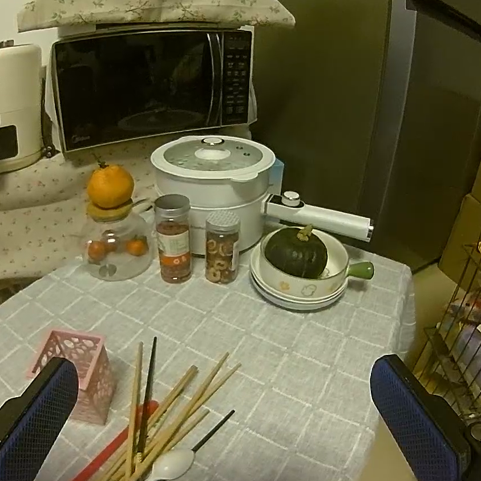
to bring the spoon @ (174, 464) to the dark green squash @ (298, 252), closer to camera or farther from camera?
=> farther
Which way along the image's horizontal axis does the pink perforated holder @ (85, 350) need to go to meet the dark green squash @ (298, 252)? Reply with left or right.
=> right
Measured against the dark green squash @ (298, 252), does the orange @ (110, 185) sit left or right in the frame?
=> left
For the spoon @ (174, 464), the stationary target, which direction must the pink perforated holder @ (85, 350) be moved horizontally in the image?
=> right
To get the orange @ (110, 185) over to the spoon @ (174, 464), would it have to move closer to the camera or farther from the camera?
=> closer
